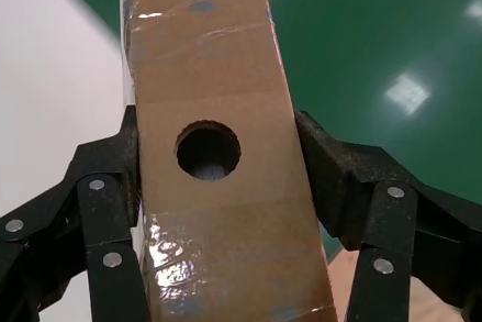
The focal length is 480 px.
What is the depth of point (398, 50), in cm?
72.0
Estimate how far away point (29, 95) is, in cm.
62.0
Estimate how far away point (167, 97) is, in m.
0.151
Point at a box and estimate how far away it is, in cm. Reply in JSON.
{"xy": [235, 270], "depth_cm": 12.6}
